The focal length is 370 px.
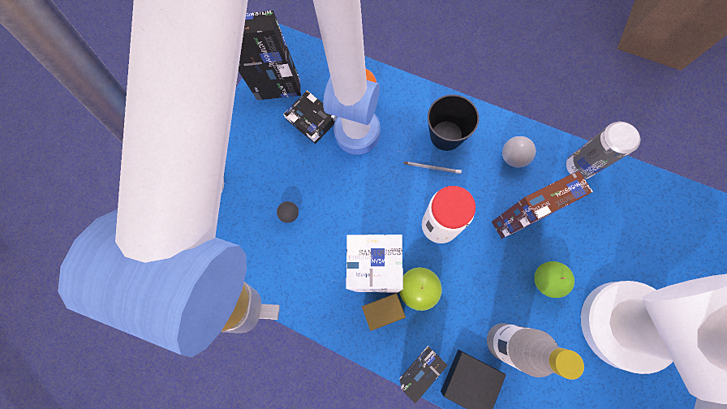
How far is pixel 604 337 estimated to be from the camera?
59.1 centimetres

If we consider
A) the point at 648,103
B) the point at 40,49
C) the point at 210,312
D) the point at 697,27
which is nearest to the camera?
the point at 210,312

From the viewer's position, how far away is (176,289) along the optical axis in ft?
0.627

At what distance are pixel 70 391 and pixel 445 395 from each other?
4.937 feet

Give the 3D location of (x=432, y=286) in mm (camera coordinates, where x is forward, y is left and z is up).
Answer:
(600, -111, -131)

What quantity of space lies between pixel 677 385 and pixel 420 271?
0.449 meters

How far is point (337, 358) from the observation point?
1.358 metres

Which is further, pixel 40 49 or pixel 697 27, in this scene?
pixel 697 27

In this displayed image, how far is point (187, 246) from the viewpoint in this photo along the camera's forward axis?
204 millimetres

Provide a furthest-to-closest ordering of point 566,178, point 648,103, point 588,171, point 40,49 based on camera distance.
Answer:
point 648,103, point 588,171, point 566,178, point 40,49

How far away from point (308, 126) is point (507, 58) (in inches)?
49.28

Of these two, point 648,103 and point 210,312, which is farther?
point 648,103

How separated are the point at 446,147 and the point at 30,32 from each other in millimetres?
583

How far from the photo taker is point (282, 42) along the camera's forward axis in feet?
2.102

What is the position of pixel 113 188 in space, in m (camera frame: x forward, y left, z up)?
(1.577, 1.056, 0.067)

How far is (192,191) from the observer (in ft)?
0.645

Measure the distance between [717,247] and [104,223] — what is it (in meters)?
0.879

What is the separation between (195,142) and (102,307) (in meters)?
0.100

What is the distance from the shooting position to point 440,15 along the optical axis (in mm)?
1693

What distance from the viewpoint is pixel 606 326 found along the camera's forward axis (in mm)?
595

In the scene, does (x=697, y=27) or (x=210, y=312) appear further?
(x=697, y=27)

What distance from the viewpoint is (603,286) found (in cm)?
62.7

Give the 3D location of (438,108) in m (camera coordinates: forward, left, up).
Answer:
(0.687, -0.138, 0.177)
